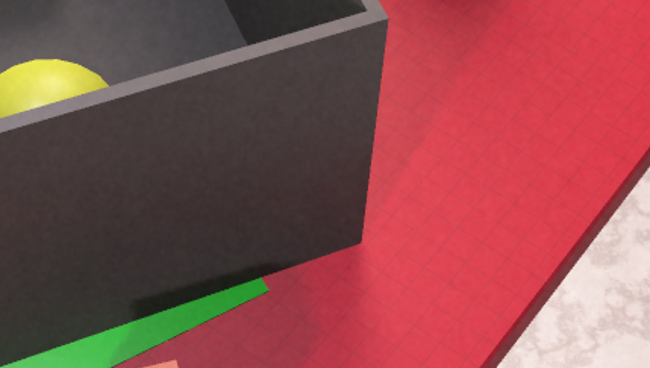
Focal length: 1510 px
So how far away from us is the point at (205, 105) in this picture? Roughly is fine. around 61cm
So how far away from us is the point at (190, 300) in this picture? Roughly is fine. around 73cm
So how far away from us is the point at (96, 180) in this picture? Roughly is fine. around 62cm
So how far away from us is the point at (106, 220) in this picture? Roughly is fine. around 64cm
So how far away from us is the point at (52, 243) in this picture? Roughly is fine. around 64cm
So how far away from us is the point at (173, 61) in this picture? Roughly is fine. around 81cm
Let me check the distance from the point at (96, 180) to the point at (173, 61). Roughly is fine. around 20cm
